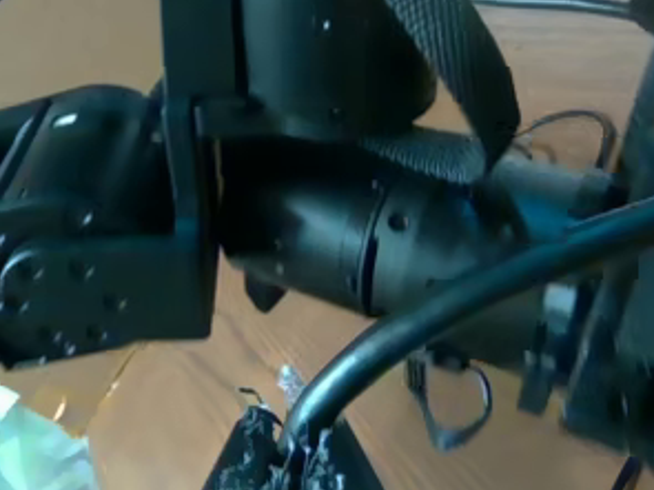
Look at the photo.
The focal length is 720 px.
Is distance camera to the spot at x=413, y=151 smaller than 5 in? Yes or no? no
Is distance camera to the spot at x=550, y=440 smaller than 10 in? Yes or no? no
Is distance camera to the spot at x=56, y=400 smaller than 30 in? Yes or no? no
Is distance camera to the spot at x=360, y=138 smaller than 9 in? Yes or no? yes
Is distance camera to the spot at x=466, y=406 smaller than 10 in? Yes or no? no
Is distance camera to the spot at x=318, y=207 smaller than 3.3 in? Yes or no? no
